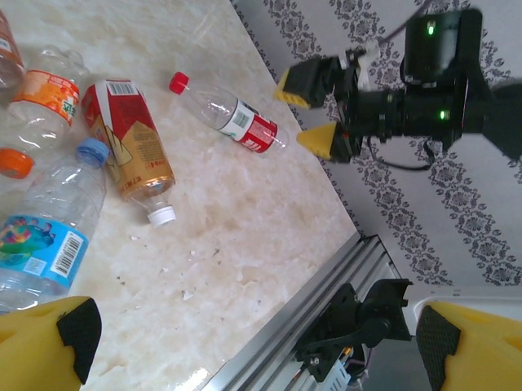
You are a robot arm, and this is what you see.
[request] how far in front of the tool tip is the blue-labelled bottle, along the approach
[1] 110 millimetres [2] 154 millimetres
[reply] 2
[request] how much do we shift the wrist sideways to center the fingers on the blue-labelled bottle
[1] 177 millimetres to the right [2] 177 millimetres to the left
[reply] 2
